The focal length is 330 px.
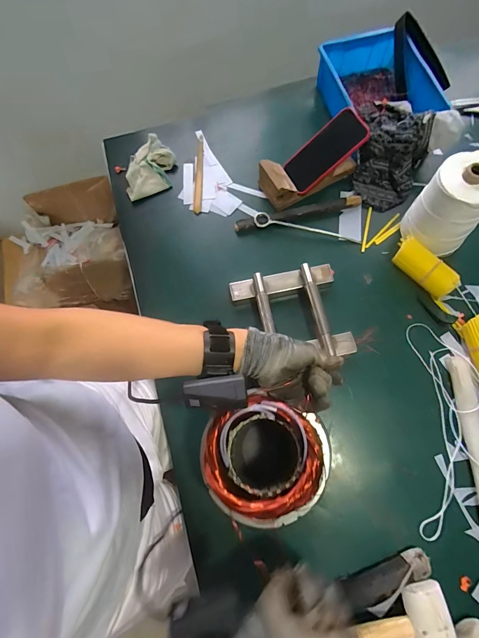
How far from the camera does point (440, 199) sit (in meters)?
0.53

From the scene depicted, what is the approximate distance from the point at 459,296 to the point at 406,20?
2.026 ft

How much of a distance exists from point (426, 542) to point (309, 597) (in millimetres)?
246

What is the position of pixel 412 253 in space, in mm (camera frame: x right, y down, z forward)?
(317, -119, 601)

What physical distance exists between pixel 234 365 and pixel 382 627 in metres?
0.41

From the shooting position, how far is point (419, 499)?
0.52 meters

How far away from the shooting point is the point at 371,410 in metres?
0.57

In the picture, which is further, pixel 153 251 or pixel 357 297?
pixel 153 251

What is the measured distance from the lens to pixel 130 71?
128.3 cm

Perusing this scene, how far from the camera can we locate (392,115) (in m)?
0.71

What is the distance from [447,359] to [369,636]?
16.61 inches

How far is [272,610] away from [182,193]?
69.7cm

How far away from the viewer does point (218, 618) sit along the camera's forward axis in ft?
1.05

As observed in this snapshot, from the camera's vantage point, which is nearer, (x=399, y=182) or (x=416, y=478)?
(x=416, y=478)

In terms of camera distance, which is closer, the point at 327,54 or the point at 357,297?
the point at 357,297

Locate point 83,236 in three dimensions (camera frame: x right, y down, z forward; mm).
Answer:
(-573, -303, 1205)

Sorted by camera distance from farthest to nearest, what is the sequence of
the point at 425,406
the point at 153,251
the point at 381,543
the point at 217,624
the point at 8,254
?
1. the point at 8,254
2. the point at 153,251
3. the point at 425,406
4. the point at 381,543
5. the point at 217,624

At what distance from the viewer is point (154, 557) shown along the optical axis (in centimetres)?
45.8

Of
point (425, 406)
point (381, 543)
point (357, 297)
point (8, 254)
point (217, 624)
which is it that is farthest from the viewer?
point (8, 254)

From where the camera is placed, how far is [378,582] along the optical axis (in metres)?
0.46

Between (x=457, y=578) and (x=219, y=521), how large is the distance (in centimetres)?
35.3

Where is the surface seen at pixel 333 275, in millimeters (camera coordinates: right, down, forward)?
(182, -85, 635)

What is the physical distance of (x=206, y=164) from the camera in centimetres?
72.9
